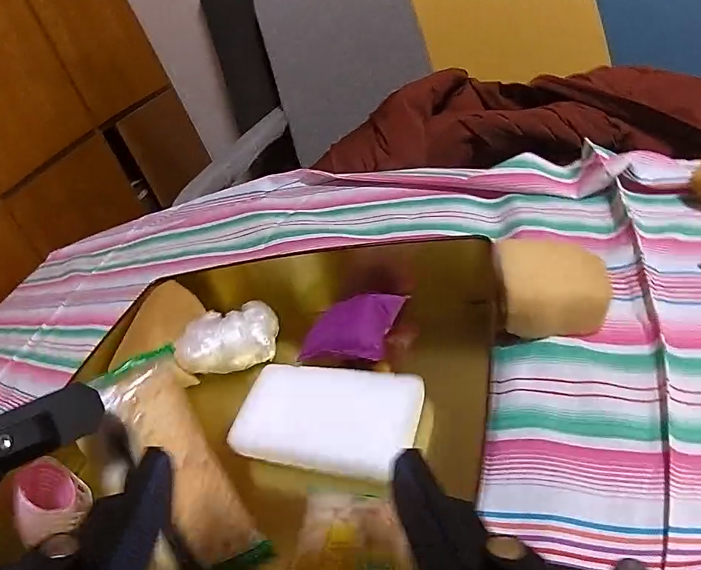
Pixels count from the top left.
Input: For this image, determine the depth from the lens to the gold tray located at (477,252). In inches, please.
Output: About 10.1 inches.
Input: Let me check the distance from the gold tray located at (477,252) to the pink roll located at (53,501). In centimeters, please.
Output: About 27.4 centimeters.
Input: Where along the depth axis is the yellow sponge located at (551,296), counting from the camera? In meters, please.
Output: About 0.223 meters.
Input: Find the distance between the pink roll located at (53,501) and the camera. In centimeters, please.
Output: About 18.3 centimeters.
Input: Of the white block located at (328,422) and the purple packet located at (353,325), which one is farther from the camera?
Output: The purple packet.
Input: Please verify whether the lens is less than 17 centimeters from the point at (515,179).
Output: No.
